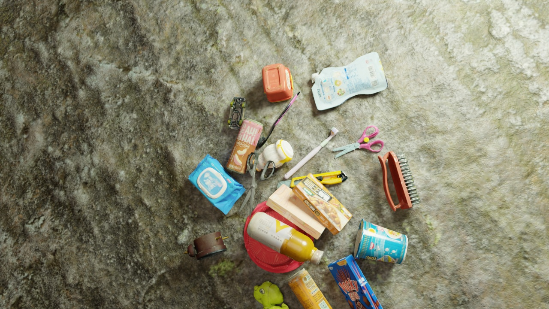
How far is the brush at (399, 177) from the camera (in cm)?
96.3
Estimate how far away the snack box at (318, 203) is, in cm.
98.7
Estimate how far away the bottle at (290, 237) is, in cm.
94.5
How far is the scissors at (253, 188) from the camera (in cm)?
102.9
